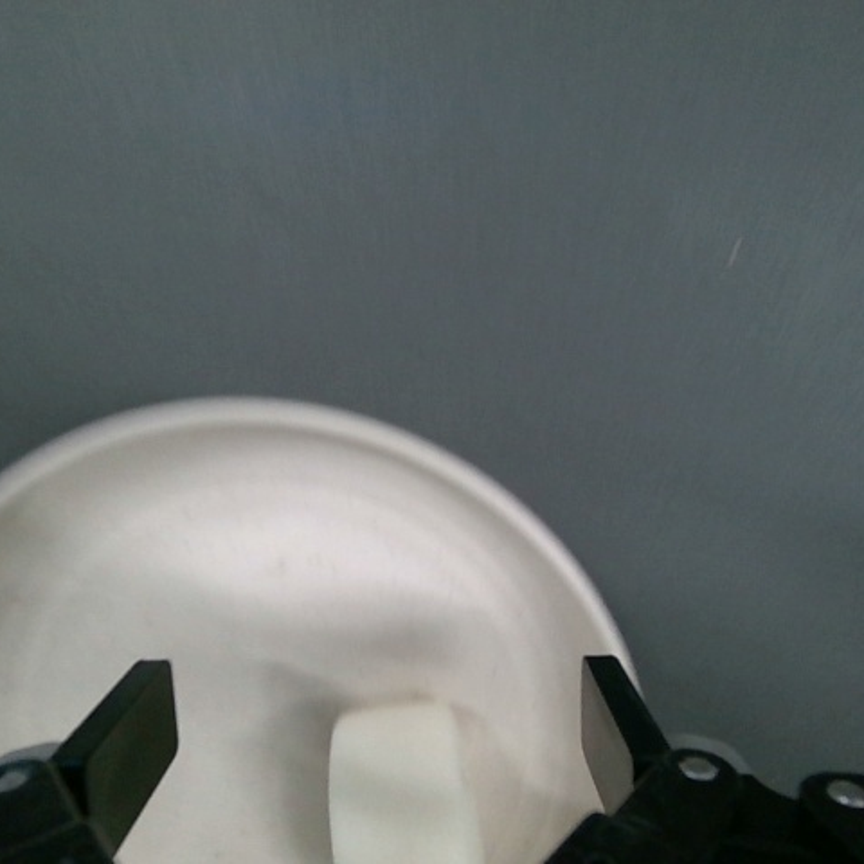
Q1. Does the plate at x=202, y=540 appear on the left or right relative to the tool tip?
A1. left

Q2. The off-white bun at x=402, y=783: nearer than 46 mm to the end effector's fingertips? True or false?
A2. true

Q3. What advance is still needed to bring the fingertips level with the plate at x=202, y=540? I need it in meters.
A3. 0.029 m

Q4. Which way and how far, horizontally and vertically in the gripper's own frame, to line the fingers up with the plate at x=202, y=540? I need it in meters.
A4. left: 0.050 m, up: 0.032 m

